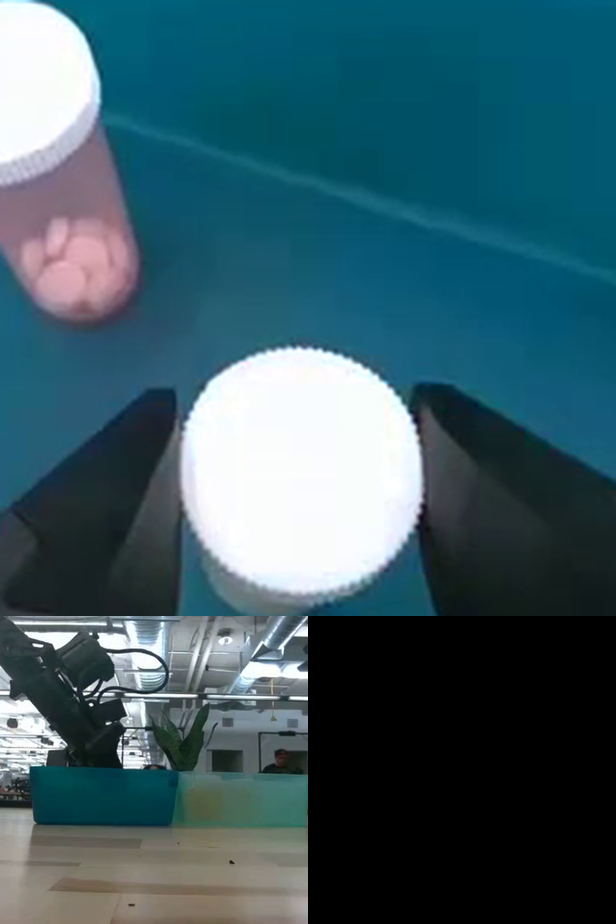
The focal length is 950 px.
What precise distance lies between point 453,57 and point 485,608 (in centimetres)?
9.6

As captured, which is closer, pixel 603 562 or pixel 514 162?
pixel 603 562

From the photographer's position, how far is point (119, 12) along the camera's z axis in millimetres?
170

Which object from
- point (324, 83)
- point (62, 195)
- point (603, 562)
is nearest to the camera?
point (603, 562)

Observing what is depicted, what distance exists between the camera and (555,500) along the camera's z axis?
7.8 centimetres

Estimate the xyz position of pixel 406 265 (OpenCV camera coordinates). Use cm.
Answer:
(1.8, -0.9, 18.8)

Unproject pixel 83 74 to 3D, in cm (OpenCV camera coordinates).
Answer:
(-3.1, -3.3, 12.8)

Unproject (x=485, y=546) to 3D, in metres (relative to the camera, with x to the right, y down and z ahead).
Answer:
(0.015, 0.020, 0.084)

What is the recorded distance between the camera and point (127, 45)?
6.95 inches

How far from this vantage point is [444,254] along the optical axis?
18.9 centimetres

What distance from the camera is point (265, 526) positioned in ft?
0.336

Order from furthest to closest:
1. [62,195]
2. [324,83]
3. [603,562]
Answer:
[324,83] → [62,195] → [603,562]

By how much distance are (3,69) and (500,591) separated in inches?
3.66

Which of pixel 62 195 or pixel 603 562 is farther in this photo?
pixel 62 195

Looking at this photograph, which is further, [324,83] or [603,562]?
[324,83]

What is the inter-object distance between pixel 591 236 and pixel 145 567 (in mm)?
127

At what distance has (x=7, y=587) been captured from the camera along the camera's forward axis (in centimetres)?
6.1

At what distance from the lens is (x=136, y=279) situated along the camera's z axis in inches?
7.08

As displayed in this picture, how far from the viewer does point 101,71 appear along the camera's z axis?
0.611 feet

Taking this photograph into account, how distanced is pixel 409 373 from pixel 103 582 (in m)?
0.120

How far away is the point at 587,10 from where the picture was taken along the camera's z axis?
138mm

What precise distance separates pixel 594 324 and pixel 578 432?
22 millimetres
